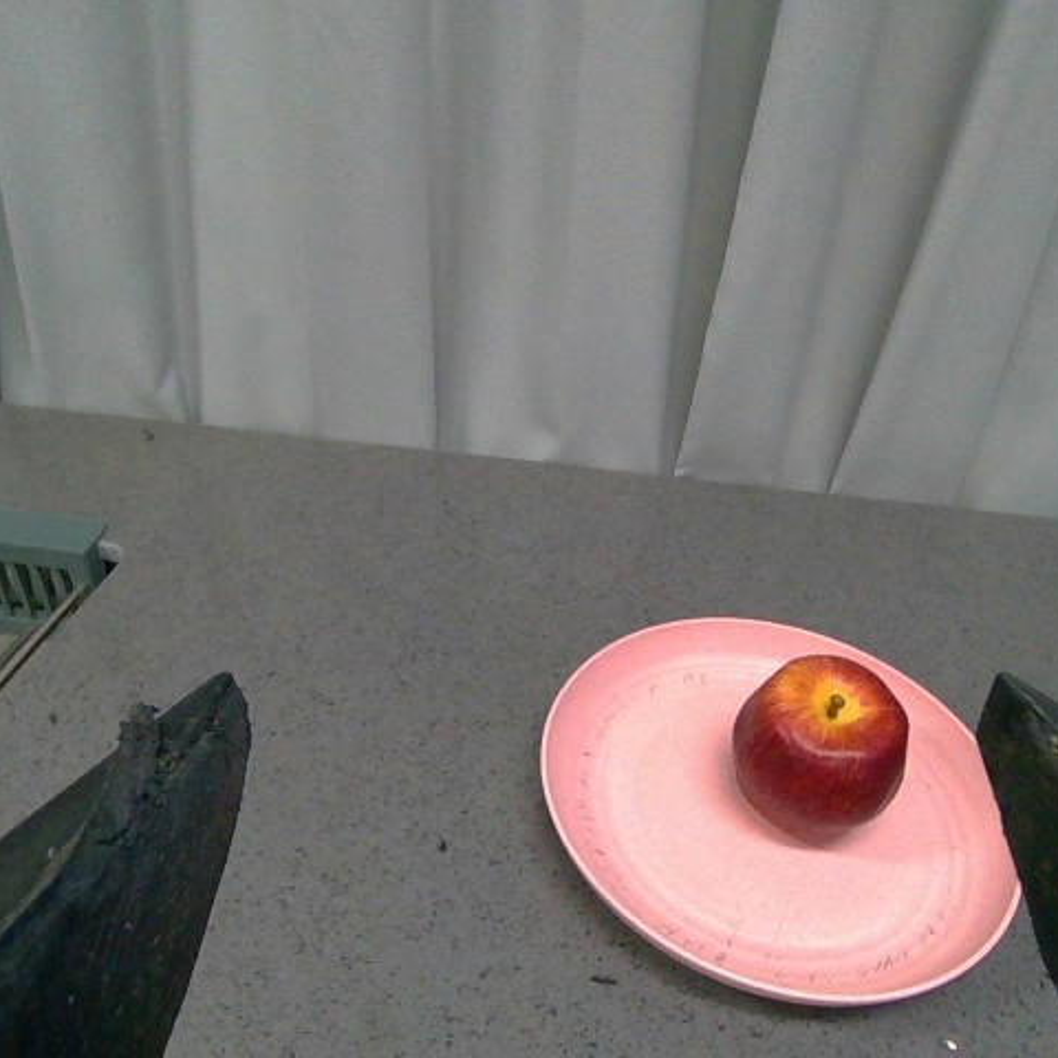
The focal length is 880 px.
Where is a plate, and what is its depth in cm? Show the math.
Location: (880, 915)
Edge pixels: (556, 699), (1008, 925)
Size in the image = sqrt((1008 - 556)**2 + (925 - 699)**2) = 505 px
Real size ~ 22.3 cm
Distance from the camera = focal length * real size / size in the image = 880 * 22.3 / 505 = 38.9 cm
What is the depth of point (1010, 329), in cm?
62.0
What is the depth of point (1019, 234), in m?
0.582
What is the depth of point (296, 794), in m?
0.433
